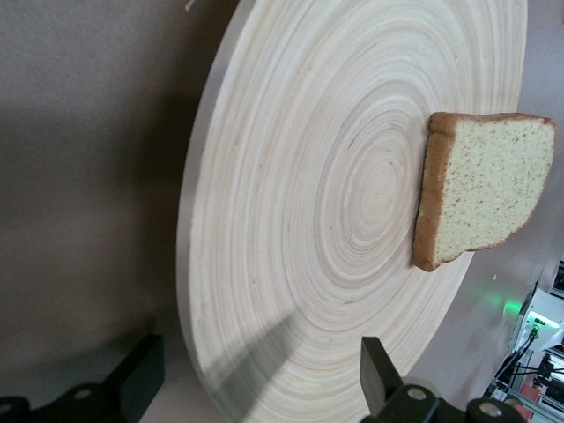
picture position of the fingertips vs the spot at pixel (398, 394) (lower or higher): higher
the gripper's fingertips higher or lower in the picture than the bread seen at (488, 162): lower
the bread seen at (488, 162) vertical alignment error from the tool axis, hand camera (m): 0.09 up
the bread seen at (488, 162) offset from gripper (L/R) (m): 0.16 to the right
